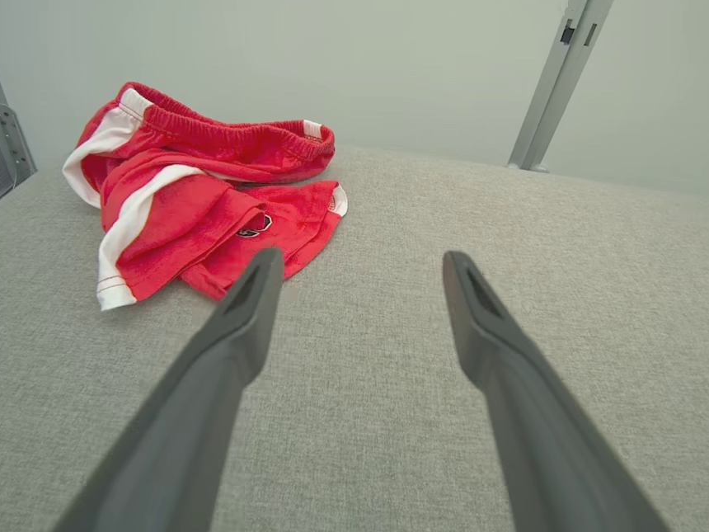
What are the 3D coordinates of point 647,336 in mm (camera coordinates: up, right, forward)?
(-48, 198, 272)

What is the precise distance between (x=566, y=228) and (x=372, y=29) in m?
0.443

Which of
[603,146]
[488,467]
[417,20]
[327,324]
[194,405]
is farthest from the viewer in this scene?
[603,146]

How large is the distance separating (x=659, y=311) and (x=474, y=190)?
182mm

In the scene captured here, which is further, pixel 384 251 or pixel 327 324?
pixel 384 251

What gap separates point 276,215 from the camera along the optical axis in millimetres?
305

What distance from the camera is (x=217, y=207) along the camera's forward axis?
0.914 ft

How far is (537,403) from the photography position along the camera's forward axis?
7.1 cm

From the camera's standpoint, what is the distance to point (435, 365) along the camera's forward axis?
234mm

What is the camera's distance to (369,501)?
0.598 feet

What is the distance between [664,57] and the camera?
0.631 meters

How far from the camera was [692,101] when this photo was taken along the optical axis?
2.210 ft

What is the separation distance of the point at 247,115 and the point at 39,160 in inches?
16.12

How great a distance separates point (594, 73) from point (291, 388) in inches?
28.85

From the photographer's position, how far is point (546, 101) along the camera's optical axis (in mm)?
686

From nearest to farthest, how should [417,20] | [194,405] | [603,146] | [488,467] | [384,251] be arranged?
1. [194,405]
2. [488,467]
3. [384,251]
4. [417,20]
5. [603,146]

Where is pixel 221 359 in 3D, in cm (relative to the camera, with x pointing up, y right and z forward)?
(-1.8, -2.5, 7.7)

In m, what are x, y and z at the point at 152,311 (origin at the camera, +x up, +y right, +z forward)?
(-0.027, -0.119, 0.235)

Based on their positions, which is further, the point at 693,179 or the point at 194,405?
the point at 693,179

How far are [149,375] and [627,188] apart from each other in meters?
0.508

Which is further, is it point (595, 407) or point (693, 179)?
point (693, 179)

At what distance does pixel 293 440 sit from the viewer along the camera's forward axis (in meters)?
0.195
